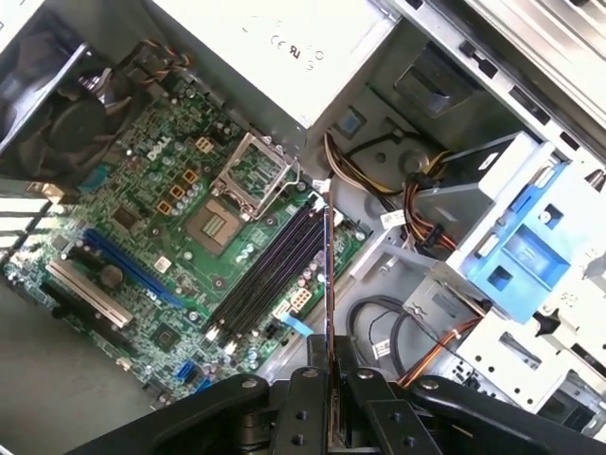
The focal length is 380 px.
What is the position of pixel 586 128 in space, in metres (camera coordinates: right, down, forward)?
(0.150, -0.055, 0.196)

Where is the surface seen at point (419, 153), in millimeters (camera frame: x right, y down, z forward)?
(112, -75, 360)

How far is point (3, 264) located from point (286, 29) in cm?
33.4

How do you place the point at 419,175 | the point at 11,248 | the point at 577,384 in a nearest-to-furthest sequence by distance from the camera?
the point at 577,384
the point at 419,175
the point at 11,248

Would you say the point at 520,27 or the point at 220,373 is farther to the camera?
the point at 220,373

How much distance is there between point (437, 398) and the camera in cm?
10.0

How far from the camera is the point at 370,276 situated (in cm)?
36.8

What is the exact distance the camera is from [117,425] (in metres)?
0.29

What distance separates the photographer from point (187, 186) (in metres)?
0.34

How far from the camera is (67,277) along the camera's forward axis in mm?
330

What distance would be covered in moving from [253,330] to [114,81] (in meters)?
0.23

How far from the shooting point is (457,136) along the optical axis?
0.30 metres

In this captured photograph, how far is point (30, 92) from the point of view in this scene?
7.91 inches

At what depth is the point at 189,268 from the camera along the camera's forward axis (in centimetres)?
34.8

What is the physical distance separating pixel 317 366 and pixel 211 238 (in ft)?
0.76

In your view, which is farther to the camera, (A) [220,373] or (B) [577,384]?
(A) [220,373]

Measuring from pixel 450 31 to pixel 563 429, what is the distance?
18.8 centimetres
